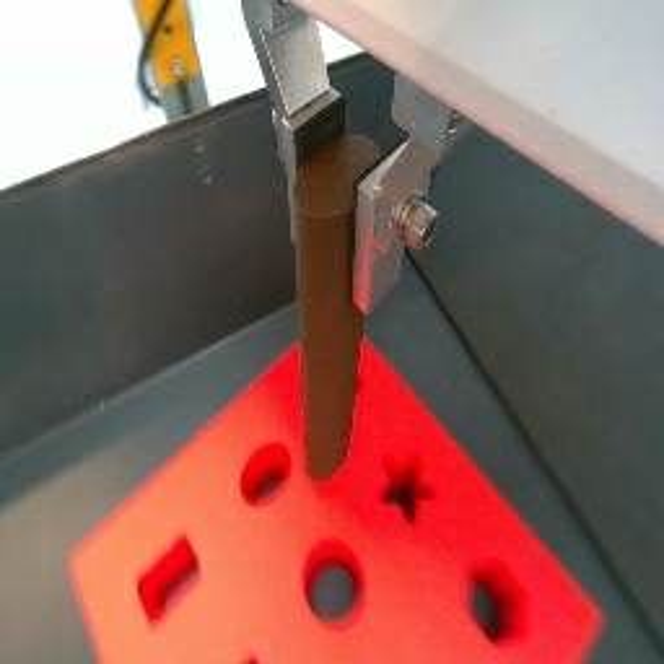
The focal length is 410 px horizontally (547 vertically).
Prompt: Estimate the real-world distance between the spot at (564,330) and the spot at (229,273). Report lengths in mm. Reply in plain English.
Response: From the spot at (564,330) to the spot at (229,273) it is 278 mm.

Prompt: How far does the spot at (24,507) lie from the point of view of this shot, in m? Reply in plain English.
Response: The spot at (24,507) is at a depth of 0.32 m.

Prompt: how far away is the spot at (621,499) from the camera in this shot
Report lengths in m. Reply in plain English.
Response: Seen from the camera, the spot at (621,499) lies at a depth of 0.28 m.

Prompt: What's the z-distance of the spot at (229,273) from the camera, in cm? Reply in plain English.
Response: The spot at (229,273) sits 36 cm from the camera.

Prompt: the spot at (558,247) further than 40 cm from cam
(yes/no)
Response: No

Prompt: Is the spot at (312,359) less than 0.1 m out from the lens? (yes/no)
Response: No

